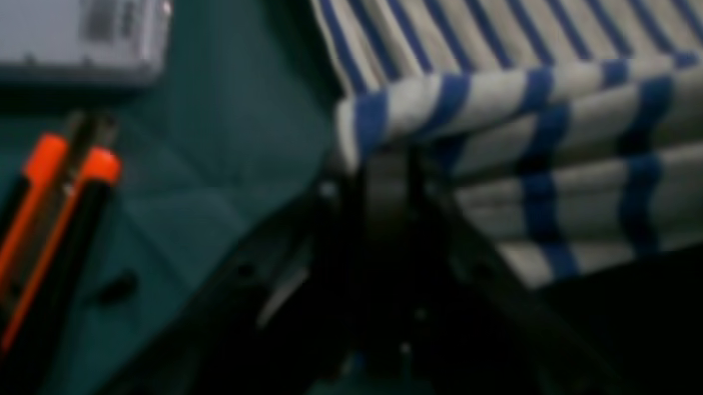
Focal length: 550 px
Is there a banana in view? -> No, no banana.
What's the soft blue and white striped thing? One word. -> Fabric
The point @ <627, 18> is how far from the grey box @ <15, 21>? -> My estimate is 9.7 in.
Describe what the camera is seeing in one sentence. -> A blurry close-up of blue and white striped fabric on a dark green surface, with a dark gripper in front, orange and black handles at the left and part of a pale grey object at the top left.
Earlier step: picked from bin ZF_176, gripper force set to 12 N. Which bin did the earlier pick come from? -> Bin ZF_176
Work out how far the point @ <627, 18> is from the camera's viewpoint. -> Estimated at 8.5 in.
